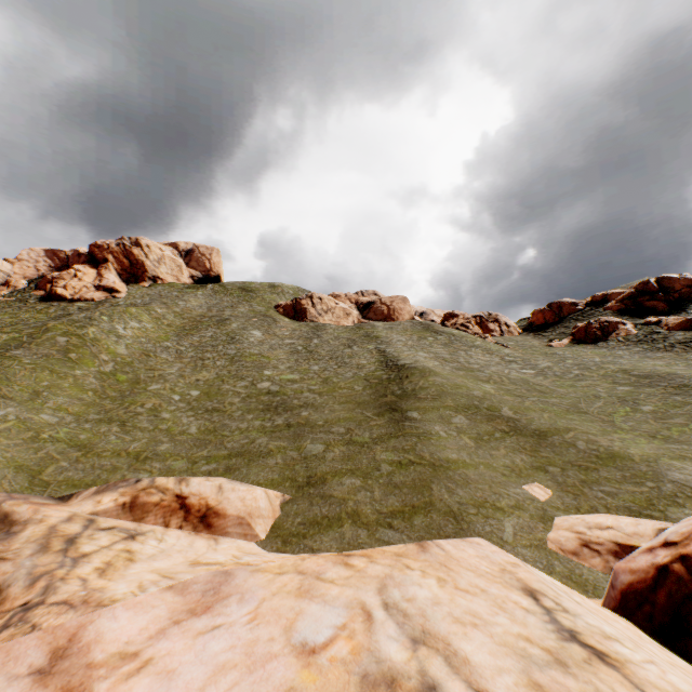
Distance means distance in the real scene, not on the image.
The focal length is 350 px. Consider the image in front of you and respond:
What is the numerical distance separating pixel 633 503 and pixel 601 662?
13016 mm

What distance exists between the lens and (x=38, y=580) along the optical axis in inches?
285

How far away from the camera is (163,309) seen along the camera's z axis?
2096 inches

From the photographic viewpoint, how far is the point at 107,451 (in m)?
19.3

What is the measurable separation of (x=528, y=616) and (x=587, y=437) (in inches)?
698

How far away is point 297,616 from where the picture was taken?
318 cm

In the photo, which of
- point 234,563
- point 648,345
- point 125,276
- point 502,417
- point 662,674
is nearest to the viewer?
point 662,674

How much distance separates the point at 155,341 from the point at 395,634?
139ft

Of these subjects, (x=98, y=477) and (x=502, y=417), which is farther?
(x=502, y=417)

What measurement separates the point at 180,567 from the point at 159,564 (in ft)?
2.40

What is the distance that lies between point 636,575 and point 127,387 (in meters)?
32.0

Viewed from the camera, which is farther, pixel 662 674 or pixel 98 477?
pixel 98 477

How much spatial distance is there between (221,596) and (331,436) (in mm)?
16826

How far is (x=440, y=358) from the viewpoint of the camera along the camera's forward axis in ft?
116

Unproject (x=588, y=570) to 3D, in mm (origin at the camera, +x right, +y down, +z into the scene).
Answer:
(6977, 6449, 9945)

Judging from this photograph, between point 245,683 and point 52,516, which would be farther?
point 52,516

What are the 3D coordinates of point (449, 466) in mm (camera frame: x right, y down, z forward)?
(4602, 5374, 15422)

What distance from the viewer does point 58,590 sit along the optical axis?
696 cm

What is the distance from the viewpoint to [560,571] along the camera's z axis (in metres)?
9.91

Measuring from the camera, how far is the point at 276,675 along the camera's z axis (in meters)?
2.52

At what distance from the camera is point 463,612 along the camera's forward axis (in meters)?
3.30

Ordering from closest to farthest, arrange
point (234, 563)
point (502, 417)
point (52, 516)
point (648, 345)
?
point (234, 563) → point (52, 516) → point (502, 417) → point (648, 345)

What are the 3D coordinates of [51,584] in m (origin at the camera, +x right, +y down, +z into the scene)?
(-6.07, 4.91, 7.12)
